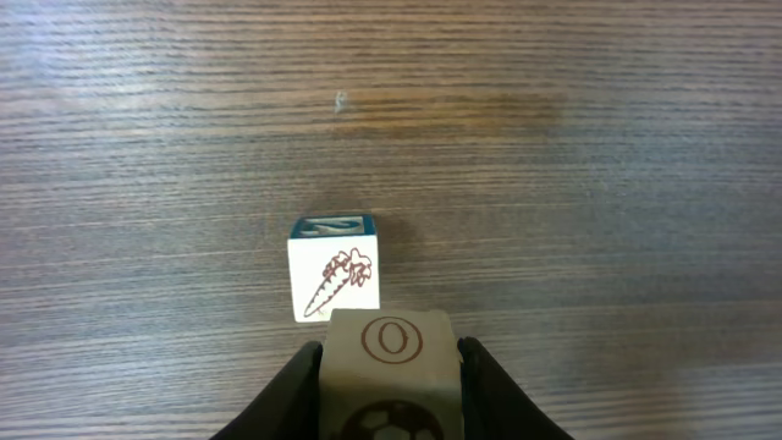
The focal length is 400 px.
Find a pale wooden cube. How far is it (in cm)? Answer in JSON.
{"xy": [332, 242], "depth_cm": 12.8}
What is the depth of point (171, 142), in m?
0.145
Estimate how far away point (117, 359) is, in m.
0.165
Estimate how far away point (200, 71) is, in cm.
14.0
